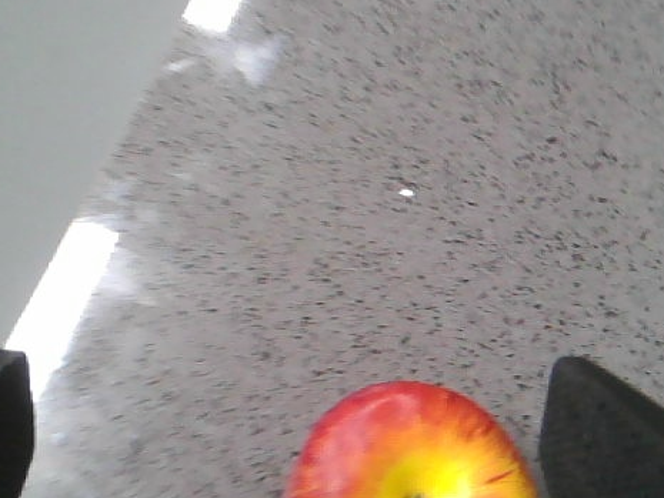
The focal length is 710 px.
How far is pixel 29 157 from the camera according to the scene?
1.27 m

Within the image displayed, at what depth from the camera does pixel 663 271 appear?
29.2cm

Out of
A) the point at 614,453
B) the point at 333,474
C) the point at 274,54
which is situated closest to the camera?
the point at 614,453

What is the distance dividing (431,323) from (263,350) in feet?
0.22

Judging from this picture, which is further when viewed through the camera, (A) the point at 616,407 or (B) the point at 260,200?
(B) the point at 260,200

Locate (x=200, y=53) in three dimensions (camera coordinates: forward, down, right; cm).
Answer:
(33.1, -9.3, -6.3)

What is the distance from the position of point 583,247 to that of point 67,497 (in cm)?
22.1

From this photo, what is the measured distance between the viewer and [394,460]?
201 mm

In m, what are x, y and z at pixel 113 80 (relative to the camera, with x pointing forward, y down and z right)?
(1.344, -0.327, -0.424)

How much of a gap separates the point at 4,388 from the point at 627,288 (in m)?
0.25

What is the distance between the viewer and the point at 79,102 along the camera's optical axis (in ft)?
4.34

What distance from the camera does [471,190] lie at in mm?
304

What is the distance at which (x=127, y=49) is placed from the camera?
137.2 cm

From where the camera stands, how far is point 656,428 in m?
0.09

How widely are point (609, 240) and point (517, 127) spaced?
6.3 cm

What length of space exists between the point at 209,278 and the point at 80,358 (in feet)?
0.19

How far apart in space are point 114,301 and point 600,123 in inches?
8.79

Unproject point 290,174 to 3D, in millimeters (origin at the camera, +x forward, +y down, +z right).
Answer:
(306, -32, -18)

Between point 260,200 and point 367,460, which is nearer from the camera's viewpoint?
point 367,460

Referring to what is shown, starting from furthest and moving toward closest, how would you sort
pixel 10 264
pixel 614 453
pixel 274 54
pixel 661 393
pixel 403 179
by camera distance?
pixel 10 264 > pixel 274 54 > pixel 403 179 > pixel 661 393 > pixel 614 453

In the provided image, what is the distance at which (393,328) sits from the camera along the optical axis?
0.915 feet

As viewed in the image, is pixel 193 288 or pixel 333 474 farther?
pixel 193 288

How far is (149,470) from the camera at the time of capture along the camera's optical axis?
10.10 inches
